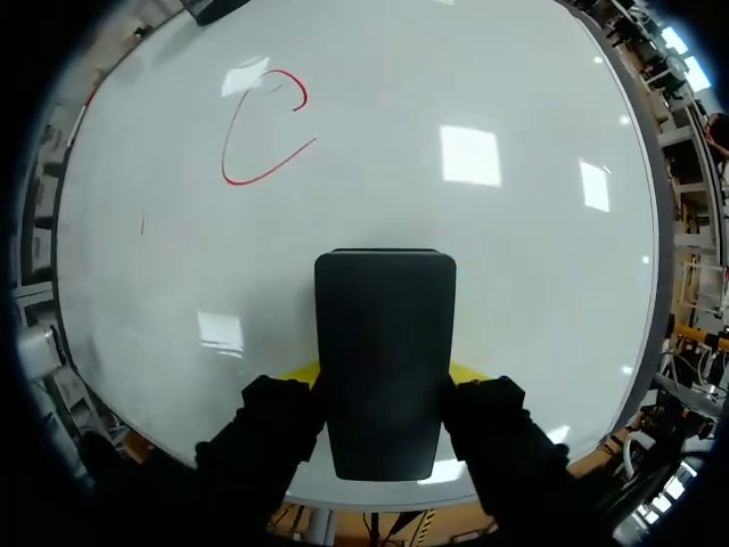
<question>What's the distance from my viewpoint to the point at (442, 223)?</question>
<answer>About 4.3 in</answer>
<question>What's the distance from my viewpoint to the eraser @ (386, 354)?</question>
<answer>About 3.2 in</answer>
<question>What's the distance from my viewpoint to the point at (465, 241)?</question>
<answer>About 4.4 in</answer>
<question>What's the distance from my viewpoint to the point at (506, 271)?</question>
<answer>About 4.4 in</answer>
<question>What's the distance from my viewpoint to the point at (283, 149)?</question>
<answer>About 4.2 in</answer>
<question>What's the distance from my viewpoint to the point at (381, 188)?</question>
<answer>About 4.3 in</answer>
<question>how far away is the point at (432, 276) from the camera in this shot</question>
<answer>About 3.1 in</answer>
